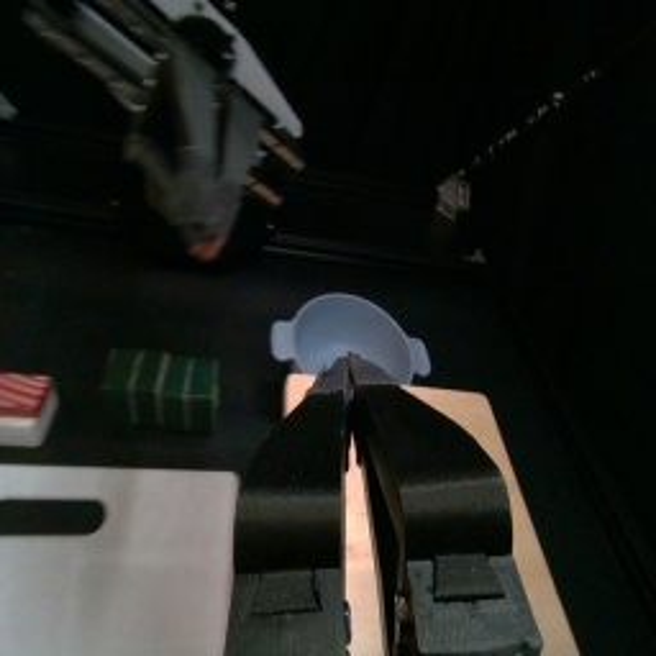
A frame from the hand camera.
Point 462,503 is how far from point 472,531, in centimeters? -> They're about 0.4 centimeters apart.
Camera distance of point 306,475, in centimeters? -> Close to 7.7 centimeters.
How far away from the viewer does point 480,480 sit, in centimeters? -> Depth: 7.4 centimeters.
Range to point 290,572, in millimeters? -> Point 290,572 sits about 72 millimeters away.
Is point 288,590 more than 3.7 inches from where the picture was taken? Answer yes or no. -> no
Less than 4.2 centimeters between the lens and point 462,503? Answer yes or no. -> no
